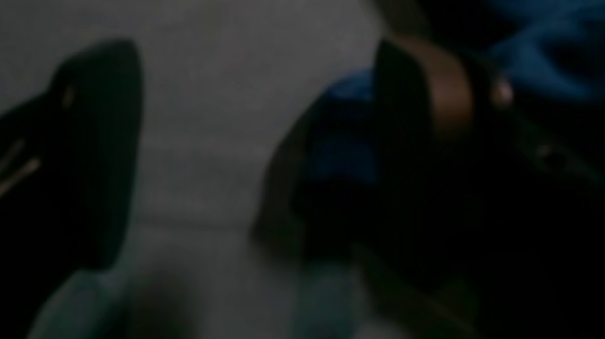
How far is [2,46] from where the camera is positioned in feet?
0.411

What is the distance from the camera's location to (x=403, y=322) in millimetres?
170

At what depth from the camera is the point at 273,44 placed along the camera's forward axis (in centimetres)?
15.1

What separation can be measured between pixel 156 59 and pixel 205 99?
0.056 feet

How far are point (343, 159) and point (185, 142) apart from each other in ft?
0.150

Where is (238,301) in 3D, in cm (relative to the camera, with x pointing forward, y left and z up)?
(15.1, 1.8, -3.7)

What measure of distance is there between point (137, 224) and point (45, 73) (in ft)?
0.148

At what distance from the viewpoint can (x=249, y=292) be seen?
0.498ft

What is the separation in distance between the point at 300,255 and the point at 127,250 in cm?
4.8

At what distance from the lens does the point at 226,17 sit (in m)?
0.146

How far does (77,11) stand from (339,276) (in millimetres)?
104

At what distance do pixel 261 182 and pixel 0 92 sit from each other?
0.071 metres

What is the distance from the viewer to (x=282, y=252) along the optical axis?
6.09 inches

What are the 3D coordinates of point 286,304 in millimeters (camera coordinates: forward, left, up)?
(156, 5, -38)

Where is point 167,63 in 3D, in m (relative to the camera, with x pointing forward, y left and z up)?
(0.141, 0.037, 0.029)

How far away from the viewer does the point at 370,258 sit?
0.165 meters

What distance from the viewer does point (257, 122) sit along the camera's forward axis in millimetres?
150

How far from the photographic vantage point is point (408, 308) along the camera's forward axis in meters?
0.170
